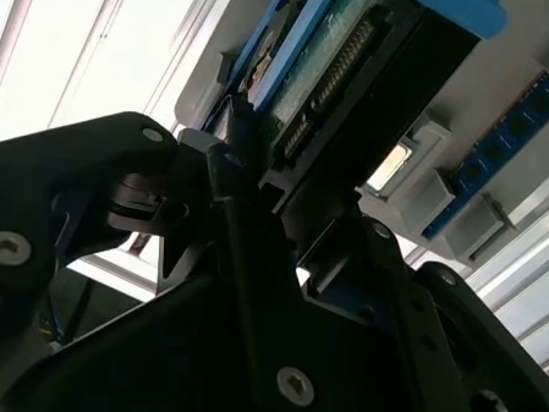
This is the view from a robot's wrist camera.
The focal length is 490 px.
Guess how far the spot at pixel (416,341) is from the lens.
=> 0.087 metres
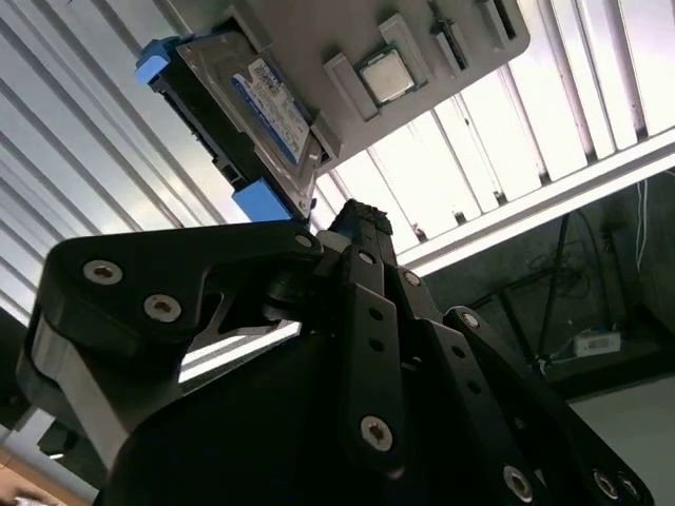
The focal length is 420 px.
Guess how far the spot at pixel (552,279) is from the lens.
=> 1.263 metres
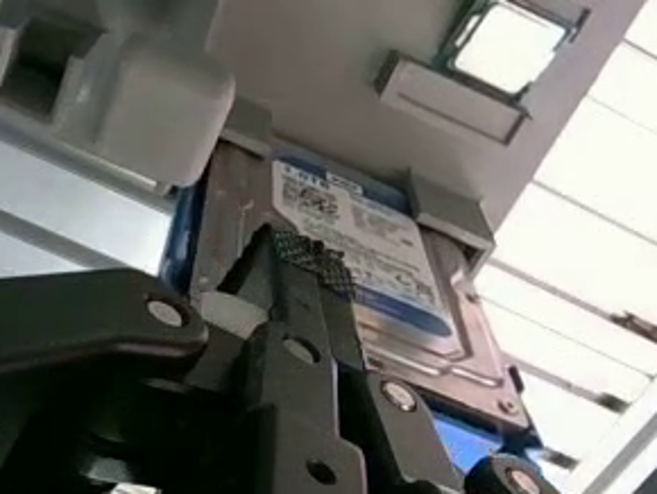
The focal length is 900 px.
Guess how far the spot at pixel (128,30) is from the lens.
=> 0.343 metres
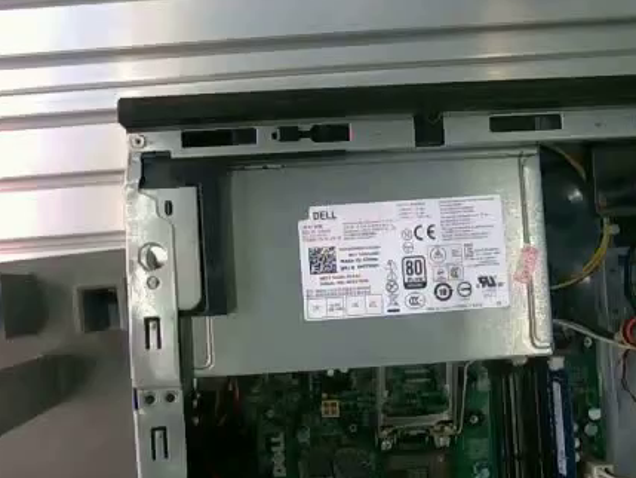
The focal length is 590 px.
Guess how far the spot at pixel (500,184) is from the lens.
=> 0.225 metres
